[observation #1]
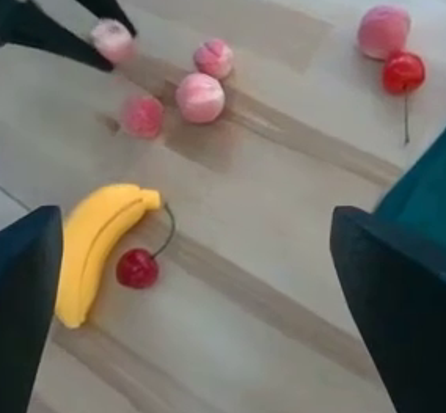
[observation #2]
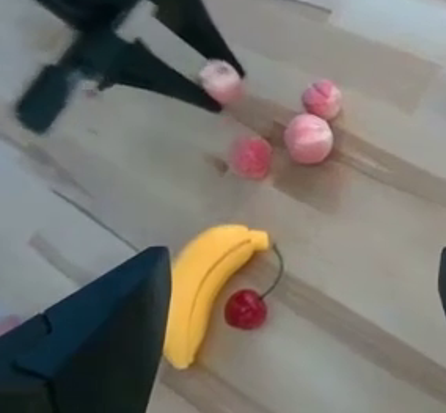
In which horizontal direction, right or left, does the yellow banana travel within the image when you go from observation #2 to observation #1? Left.
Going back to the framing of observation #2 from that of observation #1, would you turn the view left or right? Left.
